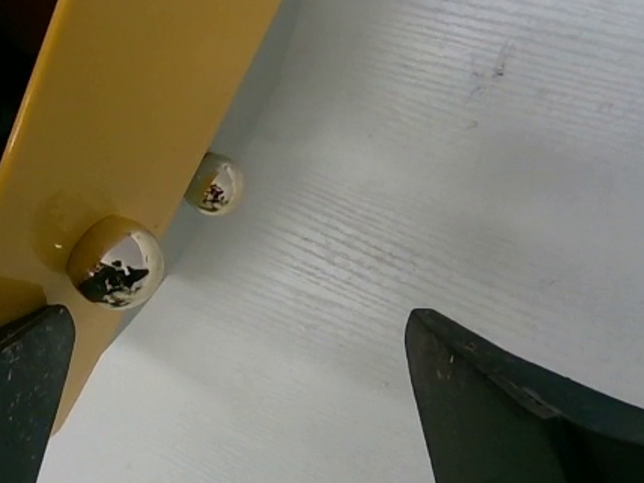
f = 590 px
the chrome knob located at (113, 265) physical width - 2 cm
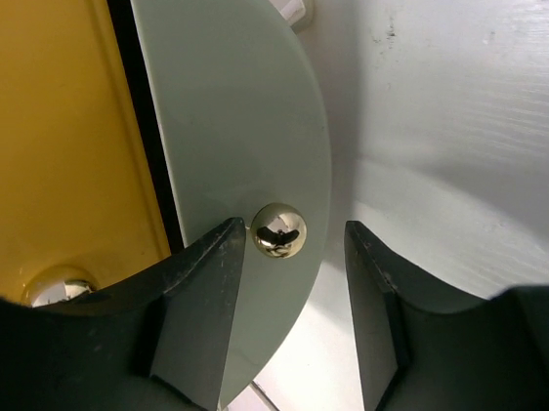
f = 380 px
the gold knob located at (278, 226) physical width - 2 cm
